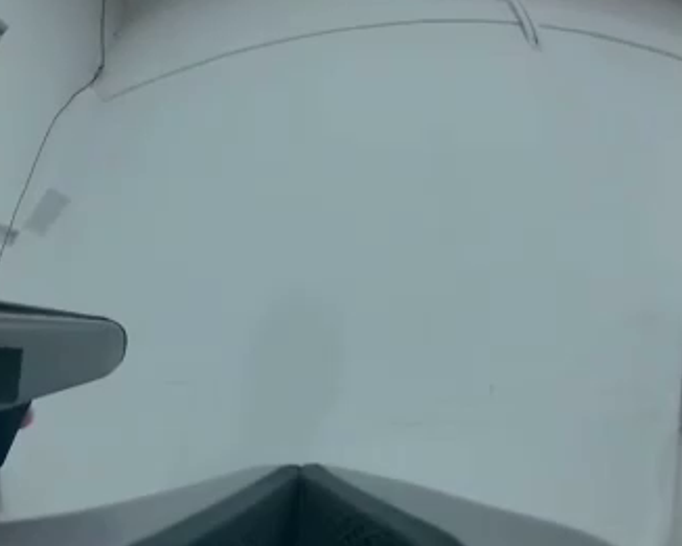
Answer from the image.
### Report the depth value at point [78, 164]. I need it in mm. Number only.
974

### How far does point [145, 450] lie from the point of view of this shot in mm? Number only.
657

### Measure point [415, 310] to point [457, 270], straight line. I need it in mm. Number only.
130

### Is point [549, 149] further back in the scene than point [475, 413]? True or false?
true

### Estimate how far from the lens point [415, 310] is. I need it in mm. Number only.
686

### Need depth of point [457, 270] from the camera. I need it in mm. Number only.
698

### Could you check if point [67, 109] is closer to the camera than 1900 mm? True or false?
true

